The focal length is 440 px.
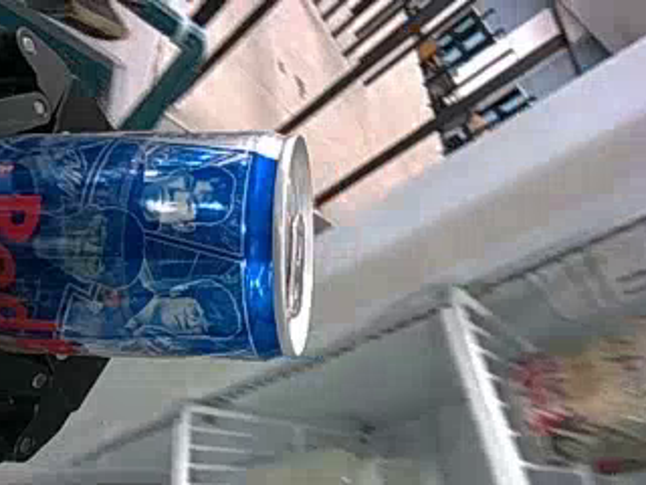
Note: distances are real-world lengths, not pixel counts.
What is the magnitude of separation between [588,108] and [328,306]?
0.19m

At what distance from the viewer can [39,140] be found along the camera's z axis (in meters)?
0.11

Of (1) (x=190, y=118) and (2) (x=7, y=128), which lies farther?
(1) (x=190, y=118)

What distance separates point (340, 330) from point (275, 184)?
0.857ft

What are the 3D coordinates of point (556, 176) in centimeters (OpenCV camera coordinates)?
(12.0, -3.4, 23.0)

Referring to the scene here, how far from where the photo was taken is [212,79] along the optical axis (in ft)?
4.32

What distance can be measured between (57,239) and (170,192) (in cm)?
2.7

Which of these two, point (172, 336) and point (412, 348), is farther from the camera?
point (412, 348)

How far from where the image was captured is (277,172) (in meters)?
0.10

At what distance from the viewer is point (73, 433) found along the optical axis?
0.47 meters

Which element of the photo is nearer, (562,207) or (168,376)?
(562,207)

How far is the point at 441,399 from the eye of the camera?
0.55 m

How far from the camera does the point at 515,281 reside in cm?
31.8

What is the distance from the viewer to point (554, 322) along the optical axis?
15.52 inches

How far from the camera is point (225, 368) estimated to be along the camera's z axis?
37.9cm

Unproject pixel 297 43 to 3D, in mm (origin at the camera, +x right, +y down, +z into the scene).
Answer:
(-127, -983, 2153)

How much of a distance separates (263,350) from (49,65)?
0.342 ft

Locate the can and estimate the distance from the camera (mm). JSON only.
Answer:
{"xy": [122, 243], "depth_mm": 95}
